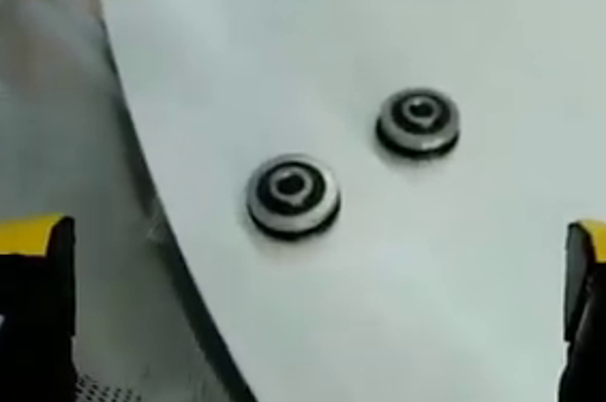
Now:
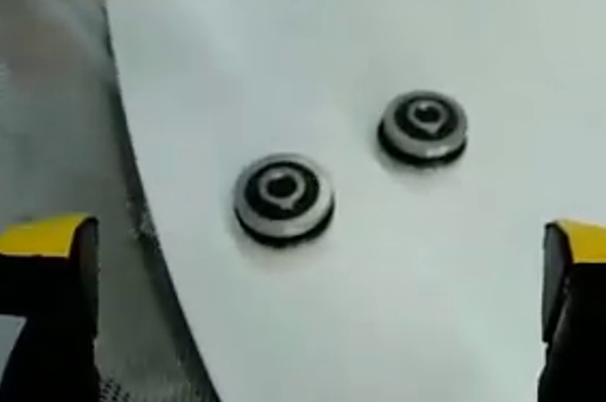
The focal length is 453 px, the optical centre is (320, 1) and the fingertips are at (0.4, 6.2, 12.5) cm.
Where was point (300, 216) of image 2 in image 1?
[309, 211]
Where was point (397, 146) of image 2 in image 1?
[394, 141]
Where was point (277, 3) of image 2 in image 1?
[268, 7]
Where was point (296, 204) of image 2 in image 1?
[305, 200]
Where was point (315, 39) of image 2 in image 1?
[308, 41]
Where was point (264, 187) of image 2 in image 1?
[274, 185]
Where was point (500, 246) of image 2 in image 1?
[497, 232]
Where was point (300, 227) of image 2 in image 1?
[310, 222]
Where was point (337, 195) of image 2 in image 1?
[342, 191]
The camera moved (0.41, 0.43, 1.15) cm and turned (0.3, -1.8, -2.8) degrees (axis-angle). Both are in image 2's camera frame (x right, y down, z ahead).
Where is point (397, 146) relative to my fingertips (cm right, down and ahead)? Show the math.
Same point in image 1: (394, 141)
Lens distortion: small
With the camera's turn undone = (394, 141) rotated by (-0.3, 1.8, 2.8) degrees = (402, 148)
Parallax in x = 402 - 397 = 5 px, too small to triangulate
Depth ~ 20.0 cm
Right of the camera ~ 3.6 cm
Down from the camera ~ 6.7 cm
From the fingertips = (right, down, depth) - fingertips = (3.6, 6.7, 20.0) - (0.4, 6.2, 12.5) = (3.2, 0.5, 7.5) cm
Between the fingers? no
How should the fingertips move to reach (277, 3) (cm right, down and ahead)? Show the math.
Same point in image 1: (268, 7)
Lens distortion: small
With the camera's turn undone = (268, 7) rotated by (-0.3, 1.8, 2.8) degrees = (282, 7)
Parallax in x = 282 - 277 = 5 px, too small to triangulate
Depth ~ 34.2 cm
Right of the camera = (x - centre x) * depth / focal length = (277 - 320) * 34.2 / 453 = -3.2 cm
Down from the camera = (y - centre y) * depth / focal length = (3 - 1) * 34.2 / 453 = 0.2 cm
From the fingertips = (right, down, depth) - fingertips = (-3.2, 0.2, 34.2) - (0.4, 6.2, 12.5) = (-3.6, -6.0, 21.7) cm
Between the fingers? no
